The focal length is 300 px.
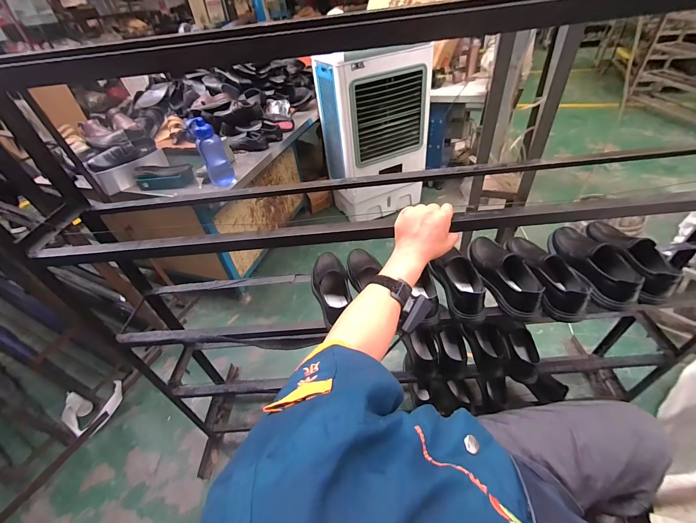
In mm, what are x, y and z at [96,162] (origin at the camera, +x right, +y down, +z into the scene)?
(-1078, -424, 1303)

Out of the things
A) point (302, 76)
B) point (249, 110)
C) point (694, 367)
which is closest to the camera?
point (694, 367)

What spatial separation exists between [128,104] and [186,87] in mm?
377

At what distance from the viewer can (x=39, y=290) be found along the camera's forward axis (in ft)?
4.015

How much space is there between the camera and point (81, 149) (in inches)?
55.36

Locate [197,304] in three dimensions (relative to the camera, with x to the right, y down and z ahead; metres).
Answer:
(-0.876, 0.251, 1.764)

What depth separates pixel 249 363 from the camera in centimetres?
150.1

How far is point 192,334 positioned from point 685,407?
1.613 m

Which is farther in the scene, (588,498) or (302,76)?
(302,76)

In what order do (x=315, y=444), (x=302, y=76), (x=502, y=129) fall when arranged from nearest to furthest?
(x=315, y=444) < (x=502, y=129) < (x=302, y=76)

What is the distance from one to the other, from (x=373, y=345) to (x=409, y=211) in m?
0.247

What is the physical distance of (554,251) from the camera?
857 mm

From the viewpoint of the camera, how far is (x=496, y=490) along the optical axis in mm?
232

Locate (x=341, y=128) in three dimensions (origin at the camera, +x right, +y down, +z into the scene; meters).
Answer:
(-0.038, -0.772, 1.759)

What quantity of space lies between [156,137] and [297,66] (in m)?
1.047

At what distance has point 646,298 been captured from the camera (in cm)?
70.5

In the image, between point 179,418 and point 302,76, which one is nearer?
point 179,418

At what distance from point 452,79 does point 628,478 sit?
2.429 m

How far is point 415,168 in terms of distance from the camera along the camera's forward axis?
2.141 m

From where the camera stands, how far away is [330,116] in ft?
6.103

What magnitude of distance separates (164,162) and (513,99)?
197.8 cm

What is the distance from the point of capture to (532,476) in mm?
475

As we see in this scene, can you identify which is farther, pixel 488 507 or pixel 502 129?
pixel 502 129
